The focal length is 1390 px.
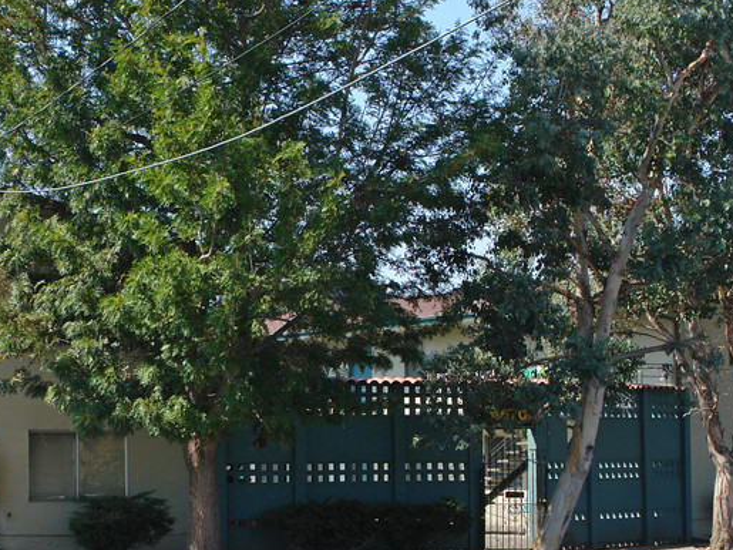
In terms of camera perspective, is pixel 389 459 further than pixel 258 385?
Yes

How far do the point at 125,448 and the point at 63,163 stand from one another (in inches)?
240

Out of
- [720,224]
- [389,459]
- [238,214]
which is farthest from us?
[389,459]

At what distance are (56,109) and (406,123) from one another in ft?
17.0

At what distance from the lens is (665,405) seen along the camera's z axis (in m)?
29.1

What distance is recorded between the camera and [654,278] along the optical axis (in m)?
22.3

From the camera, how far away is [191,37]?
1897 centimetres

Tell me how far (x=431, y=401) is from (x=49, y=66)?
9642 mm

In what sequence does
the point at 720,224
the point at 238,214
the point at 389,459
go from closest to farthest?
the point at 238,214, the point at 720,224, the point at 389,459

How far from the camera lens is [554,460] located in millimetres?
27270

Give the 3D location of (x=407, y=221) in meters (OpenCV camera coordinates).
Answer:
(0.59, -0.79, 21.04)

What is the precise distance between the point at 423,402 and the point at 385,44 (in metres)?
7.82

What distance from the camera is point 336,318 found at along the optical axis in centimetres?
1979

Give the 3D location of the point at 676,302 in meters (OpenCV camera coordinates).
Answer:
(5.39, 0.51, 25.38)

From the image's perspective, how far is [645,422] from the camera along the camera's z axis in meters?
28.9

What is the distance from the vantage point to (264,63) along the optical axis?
1981 centimetres

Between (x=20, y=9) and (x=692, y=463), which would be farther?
(x=692, y=463)

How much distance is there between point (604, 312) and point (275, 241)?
725cm

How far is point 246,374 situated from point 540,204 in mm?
5647

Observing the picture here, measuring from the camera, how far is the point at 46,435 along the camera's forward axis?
23357 mm

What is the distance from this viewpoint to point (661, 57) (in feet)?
73.1

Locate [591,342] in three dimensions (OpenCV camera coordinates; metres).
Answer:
(3.46, 1.07, 22.27)
